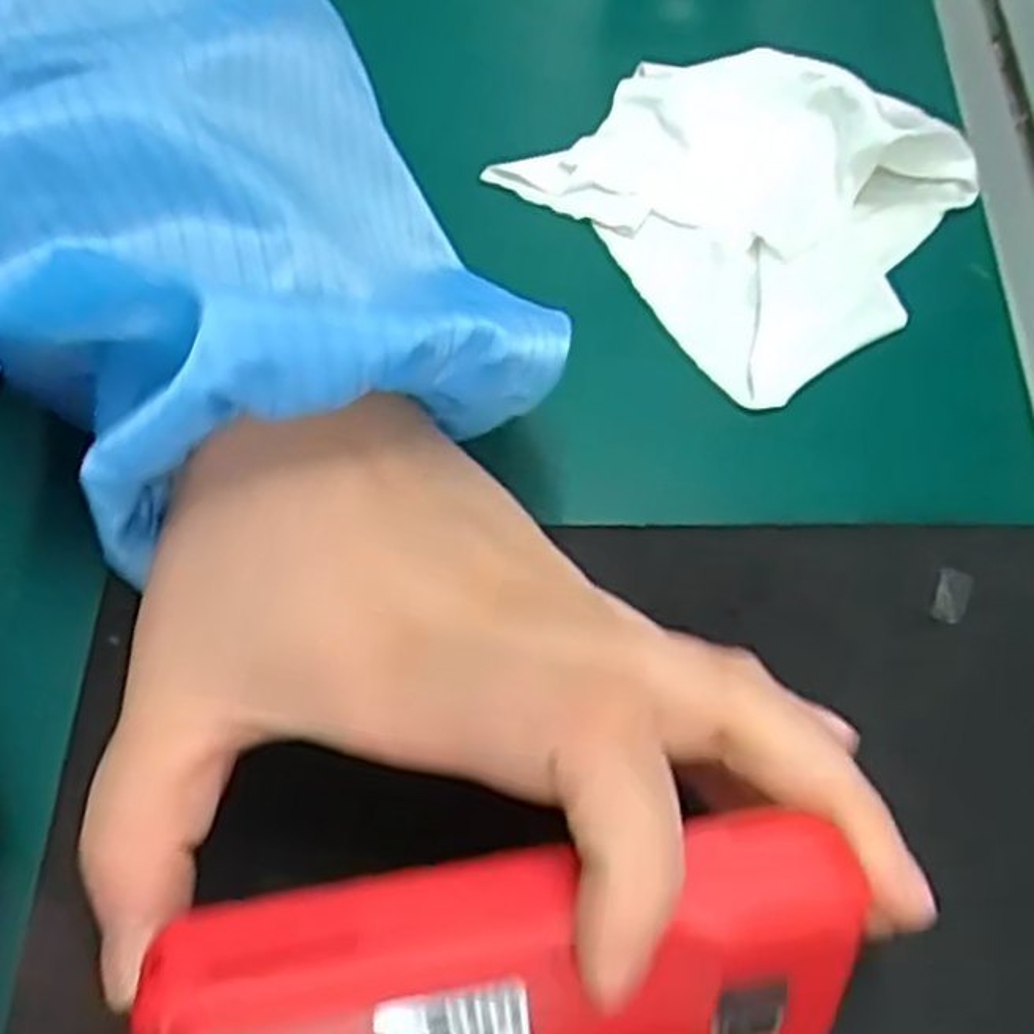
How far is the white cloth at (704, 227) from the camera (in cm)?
34.4
